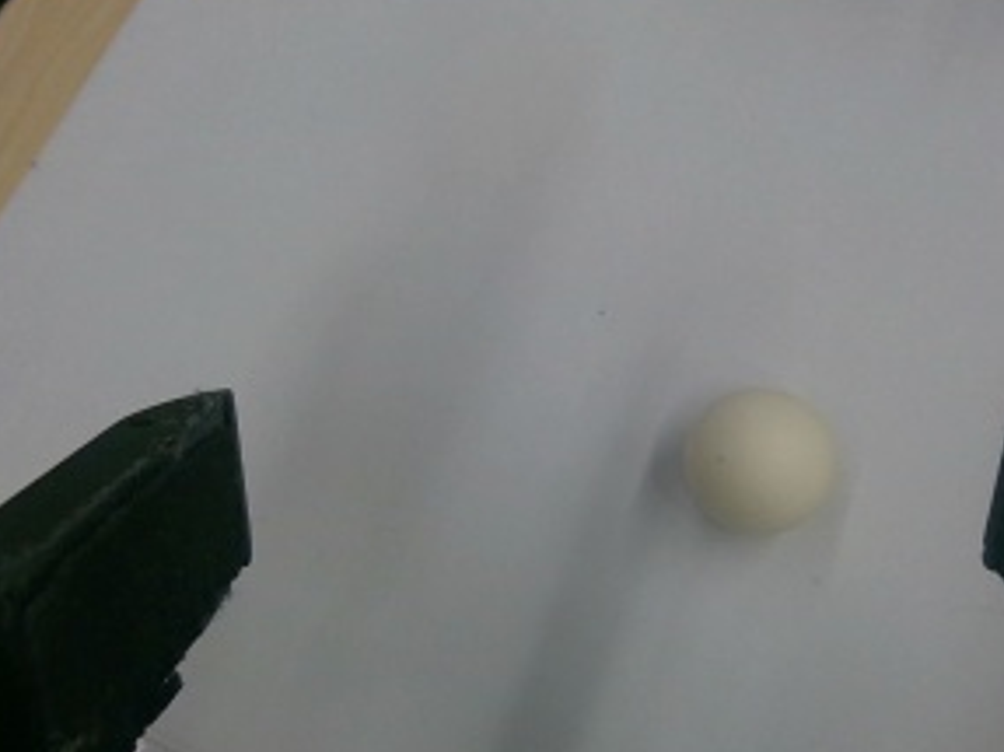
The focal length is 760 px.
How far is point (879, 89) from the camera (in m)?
0.270
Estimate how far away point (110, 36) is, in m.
0.339
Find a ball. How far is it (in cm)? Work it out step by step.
Position in the image: (757, 459)
Edge pixels: (683, 461), (837, 461)
Size in the image = 837 − 683 = 154 px
True size ≈ 4.1 cm
Depth = focal length × true size ÷ size in the image = 760 × 4.1 ÷ 154 = 20.2 cm
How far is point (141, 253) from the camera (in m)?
0.290
